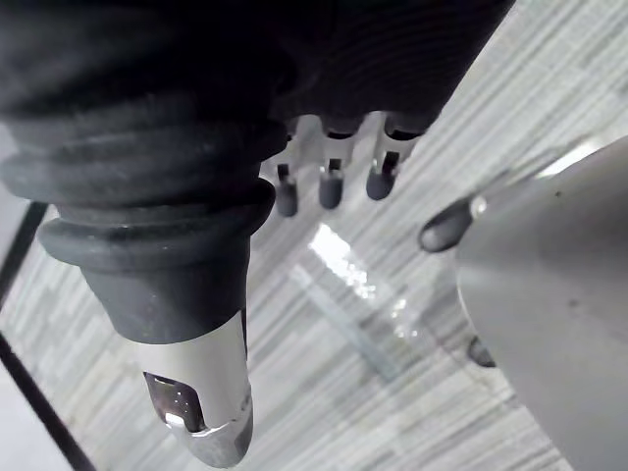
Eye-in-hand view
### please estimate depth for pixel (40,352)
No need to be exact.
About 98 cm.

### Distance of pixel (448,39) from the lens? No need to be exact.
About 7 cm.

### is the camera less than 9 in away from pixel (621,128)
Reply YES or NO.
NO.

